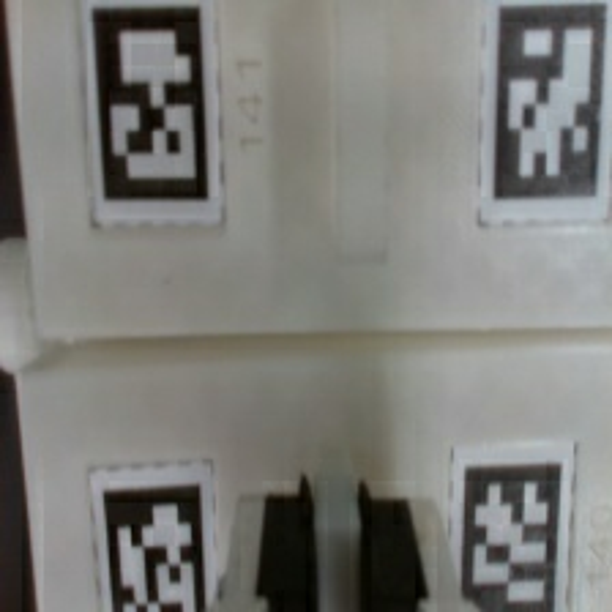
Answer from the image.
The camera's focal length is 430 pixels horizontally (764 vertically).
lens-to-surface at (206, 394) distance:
8 centimetres
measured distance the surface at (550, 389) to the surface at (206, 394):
6 centimetres
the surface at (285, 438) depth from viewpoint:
8 centimetres
